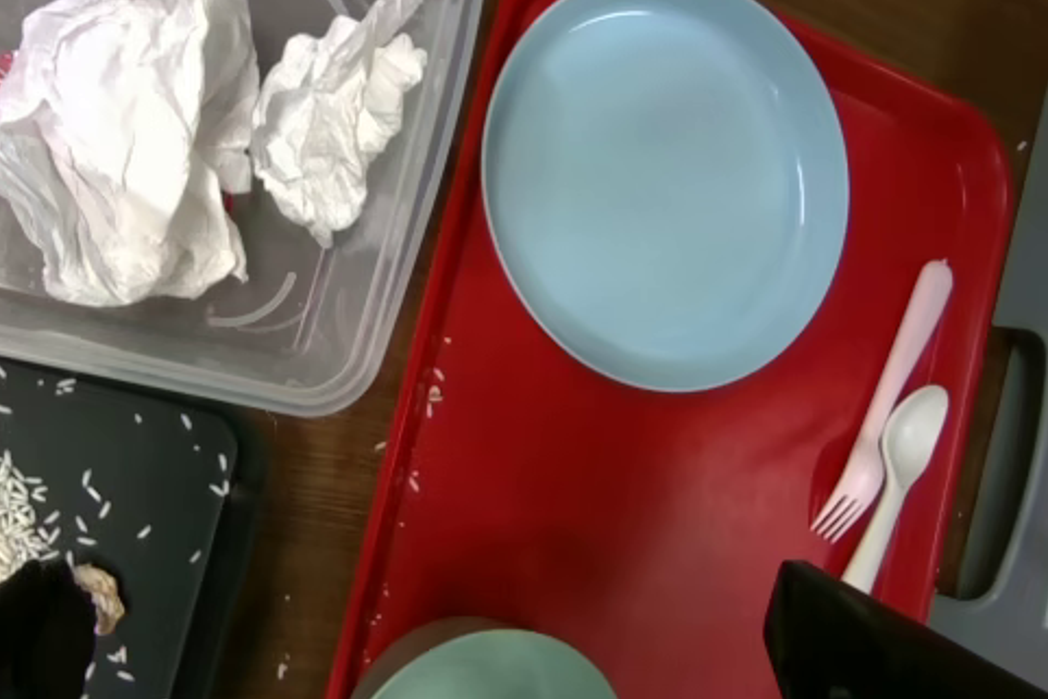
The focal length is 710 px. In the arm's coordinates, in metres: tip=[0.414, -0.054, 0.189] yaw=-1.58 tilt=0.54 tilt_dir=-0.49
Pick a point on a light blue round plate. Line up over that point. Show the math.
Light blue round plate: pixel (669, 190)
Where the gripper would land: (296, 438)
Offset right in the picture ≈ 0.169 m
Offset up in the picture ≈ 0.113 m
Picture right, in the arm's axes = (cos(yaw), sin(yaw)) = (cos(-1.58), sin(-1.58)) = (-0.009, -1.000)
Picture up, in the arm's axes = (-sin(yaw), cos(yaw)) = (1.000, -0.009)
Move = offset right * picture right + offset up * picture up = 0.169 * (-0.009, -1.000) + 0.113 * (1.000, -0.009) = (0.111, -0.170) m
Target = tip + move = (0.414, -0.054) + (0.111, -0.170) = (0.525, -0.224) m
Length of the move = sqrt(0.111^2 + (-0.170)^2) = 0.203 m
Lined up already (within 0.02 m)? 0.203 >= 0.02, so no
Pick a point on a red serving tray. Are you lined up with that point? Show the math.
Red serving tray: pixel (595, 508)
Where the gripper would land: (296, 438)
Offset right in the picture ≈ 0.135 m
Offset up in the picture ≈ -0.034 m
Picture right, in the arm's axes = (cos(yaw), sin(yaw)) = (cos(-1.58), sin(-1.58)) = (-0.009, -1.000)
Picture up, in the arm's axes = (-sin(yaw), cos(yaw)) = (1.000, -0.009)
Move = offset right * picture right + offset up * picture up = 0.135 * (-0.009, -1.000) + (-0.034) * (1.000, -0.009) = (-0.035, -0.135) m
Target = tip + move = (0.414, -0.054) + (-0.035, -0.135) = (0.379, -0.189) m
Length of the move = sqrt((-0.035)^2 + (-0.135)^2) = 0.139 m
Lined up (within 0.02 m)? 0.139 >= 0.02, so no
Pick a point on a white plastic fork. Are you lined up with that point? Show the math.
White plastic fork: pixel (861, 477)
Where the gripper would land: (296, 438)
Offset right in the picture ≈ 0.277 m
Offset up in the picture ≈ -0.024 m
Picture right, in the arm's axes = (cos(yaw), sin(yaw)) = (cos(-1.58), sin(-1.58)) = (-0.009, -1.000)
Picture up, in the arm's axes = (-sin(yaw), cos(yaw)) = (1.000, -0.009)
Move = offset right * picture right + offset up * picture up = 0.277 * (-0.009, -1.000) + (-0.024) * (1.000, -0.009) = (-0.026, -0.277) m
Target = tip + move = (0.414, -0.054) + (-0.026, -0.277) = (0.388, -0.331) m
Length of the move = sqrt((-0.026)^2 + (-0.277)^2) = 0.278 m
Lined up (within 0.02 m)? 0.278 >= 0.02, so no
